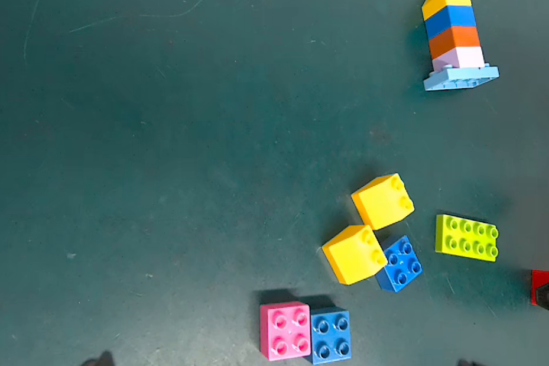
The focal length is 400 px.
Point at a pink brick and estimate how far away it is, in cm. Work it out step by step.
Position in the image: (286, 318)
Opposite edges: (261, 332), (309, 330)
Apparent span = √((309 - 261)² + (332 - 330)²) = 48 px
Physical span ≈ 3.4 cm
Depth = focal length × physical span / apparent span = 400 × 3.4 / 48 = 28.3 cm
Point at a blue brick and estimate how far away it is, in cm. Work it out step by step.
Position in the image: (400, 272)
Opposite edges: (376, 280), (415, 254)
Apparent span = √((415 - 376)² + (280 - 254)²) = 47 px
Physical span ≈ 3.7 cm
Depth = focal length × physical span / apparent span = 400 × 3.7 / 47 = 31.5 cm
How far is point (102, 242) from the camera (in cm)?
25.4
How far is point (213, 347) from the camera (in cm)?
26.9
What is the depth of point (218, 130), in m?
0.293
